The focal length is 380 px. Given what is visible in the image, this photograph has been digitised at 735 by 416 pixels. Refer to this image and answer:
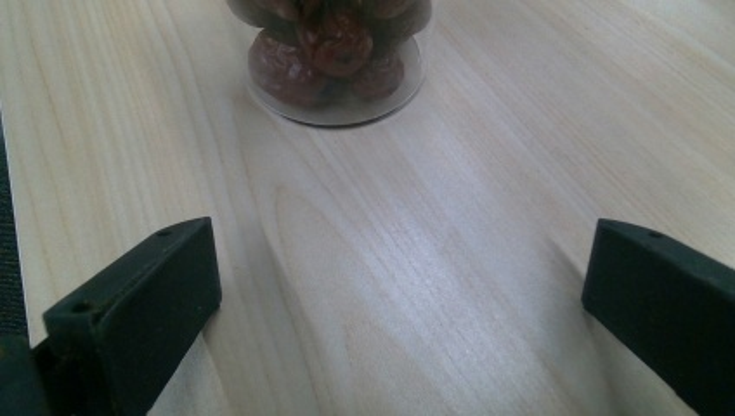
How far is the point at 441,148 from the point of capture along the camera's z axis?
0.495 feet

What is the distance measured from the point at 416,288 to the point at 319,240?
3.7cm

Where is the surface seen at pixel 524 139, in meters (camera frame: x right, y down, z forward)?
(0.064, -0.028, 0.153)

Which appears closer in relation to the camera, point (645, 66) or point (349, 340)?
point (349, 340)

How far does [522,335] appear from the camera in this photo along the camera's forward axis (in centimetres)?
11.7

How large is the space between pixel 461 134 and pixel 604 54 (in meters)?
0.088

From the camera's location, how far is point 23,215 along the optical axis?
13.6cm

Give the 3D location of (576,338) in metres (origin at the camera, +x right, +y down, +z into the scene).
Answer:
(0.065, 0.041, 0.116)

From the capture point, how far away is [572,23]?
187 millimetres

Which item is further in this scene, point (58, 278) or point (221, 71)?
point (221, 71)

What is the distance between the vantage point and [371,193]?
141 millimetres

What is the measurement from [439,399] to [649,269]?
6.7 centimetres

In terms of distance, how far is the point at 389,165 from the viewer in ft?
0.483

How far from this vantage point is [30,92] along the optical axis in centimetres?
16.5

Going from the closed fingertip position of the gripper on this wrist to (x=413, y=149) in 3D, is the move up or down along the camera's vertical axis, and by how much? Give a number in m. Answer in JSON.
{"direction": "up", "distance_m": 0.030}

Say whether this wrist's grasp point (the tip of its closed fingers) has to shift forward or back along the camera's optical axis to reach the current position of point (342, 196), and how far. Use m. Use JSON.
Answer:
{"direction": "forward", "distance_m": 0.028}

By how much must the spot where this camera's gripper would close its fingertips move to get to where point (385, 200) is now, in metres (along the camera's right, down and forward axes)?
(-0.002, -0.009, 0.027)

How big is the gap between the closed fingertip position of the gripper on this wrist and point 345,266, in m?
0.026

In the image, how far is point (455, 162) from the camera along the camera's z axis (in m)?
0.147

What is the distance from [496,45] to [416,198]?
0.094 metres

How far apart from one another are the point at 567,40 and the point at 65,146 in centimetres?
22.8

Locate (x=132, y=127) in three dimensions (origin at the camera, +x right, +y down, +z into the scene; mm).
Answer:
(-98, -34, 156)

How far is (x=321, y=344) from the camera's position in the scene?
4.56 inches

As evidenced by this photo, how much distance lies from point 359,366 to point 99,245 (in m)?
0.100
